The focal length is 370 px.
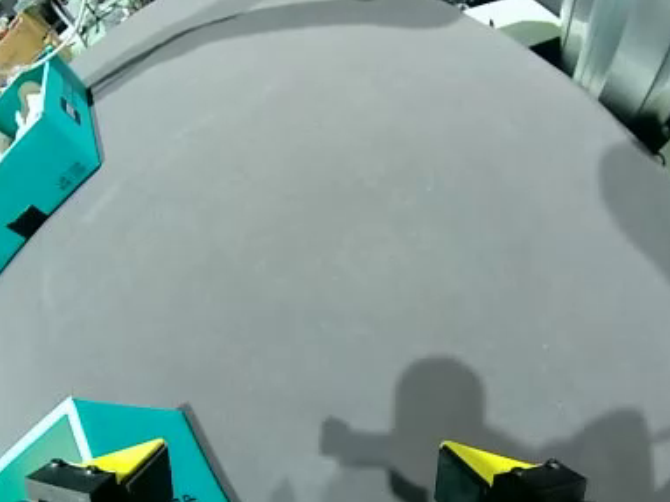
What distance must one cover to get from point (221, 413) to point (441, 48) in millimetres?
525

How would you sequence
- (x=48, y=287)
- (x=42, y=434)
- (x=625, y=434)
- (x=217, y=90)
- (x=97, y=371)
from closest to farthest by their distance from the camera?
(x=42, y=434) < (x=625, y=434) < (x=97, y=371) < (x=48, y=287) < (x=217, y=90)

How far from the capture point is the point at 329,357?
0.996 feet

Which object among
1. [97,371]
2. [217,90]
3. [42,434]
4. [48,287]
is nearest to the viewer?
[42,434]

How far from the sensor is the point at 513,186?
1.127 feet

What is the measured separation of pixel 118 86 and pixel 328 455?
0.72 m

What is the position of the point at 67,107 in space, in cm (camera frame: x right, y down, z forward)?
(-42.5, -25.8, 45.7)

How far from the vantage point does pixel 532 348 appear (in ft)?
0.91

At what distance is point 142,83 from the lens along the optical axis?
561 mm

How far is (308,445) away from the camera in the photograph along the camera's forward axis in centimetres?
27.4

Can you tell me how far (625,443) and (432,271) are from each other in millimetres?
247

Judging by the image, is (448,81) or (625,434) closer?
(625,434)

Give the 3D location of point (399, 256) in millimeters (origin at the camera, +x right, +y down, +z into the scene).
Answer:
(58, 4, 332)

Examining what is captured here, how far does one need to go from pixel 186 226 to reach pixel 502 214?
33.1 centimetres

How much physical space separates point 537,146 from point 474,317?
217 millimetres

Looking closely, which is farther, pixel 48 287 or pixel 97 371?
pixel 48 287

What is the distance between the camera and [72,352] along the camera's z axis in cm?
35.3

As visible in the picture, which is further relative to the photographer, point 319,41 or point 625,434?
point 319,41

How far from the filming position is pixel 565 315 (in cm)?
28.2

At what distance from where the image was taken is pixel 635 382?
24.1 centimetres

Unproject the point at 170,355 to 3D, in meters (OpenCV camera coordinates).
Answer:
(-0.162, 0.099, 0.329)

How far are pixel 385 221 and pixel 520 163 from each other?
16.4cm

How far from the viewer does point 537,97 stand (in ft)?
1.28
